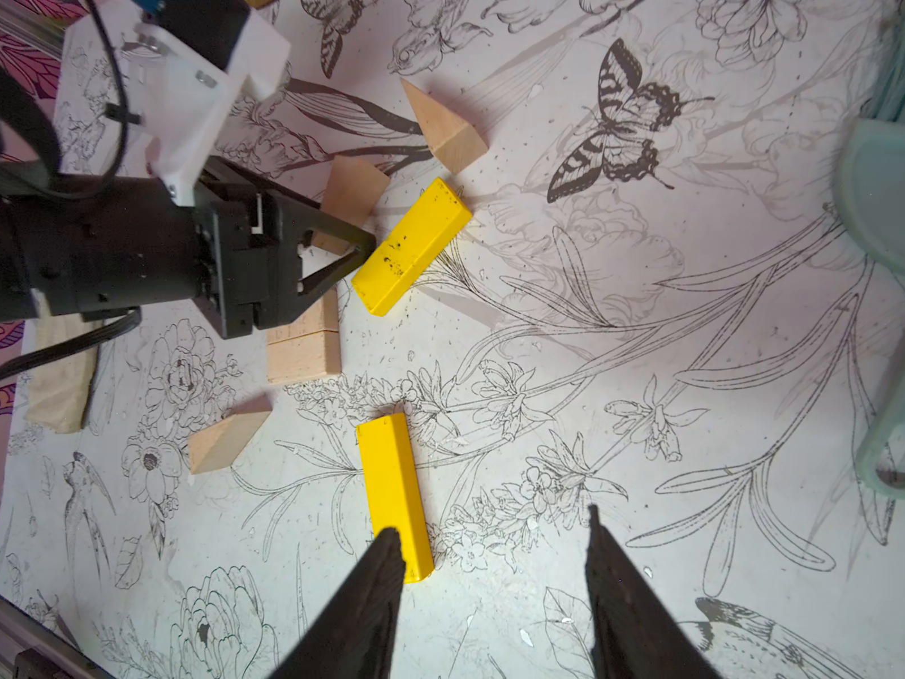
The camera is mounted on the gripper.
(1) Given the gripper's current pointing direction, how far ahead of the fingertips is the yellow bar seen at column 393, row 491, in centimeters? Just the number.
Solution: 10.5
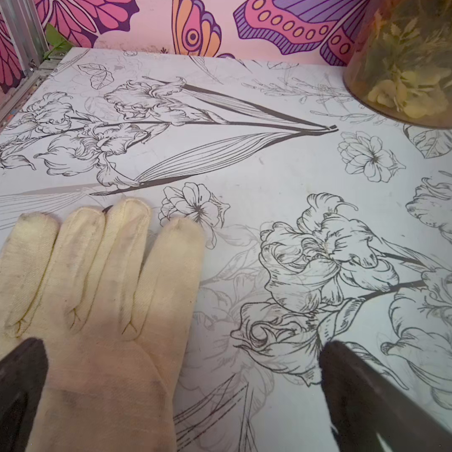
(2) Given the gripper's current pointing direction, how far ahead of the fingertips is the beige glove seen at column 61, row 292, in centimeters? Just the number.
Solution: 6.7
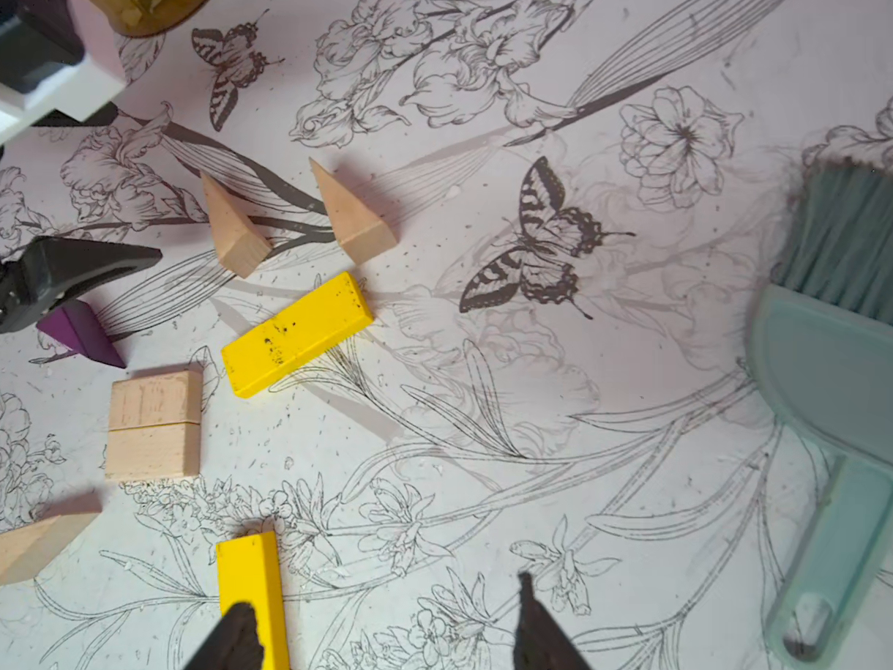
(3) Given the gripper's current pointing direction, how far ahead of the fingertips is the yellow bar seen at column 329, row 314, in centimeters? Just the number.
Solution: 19.6
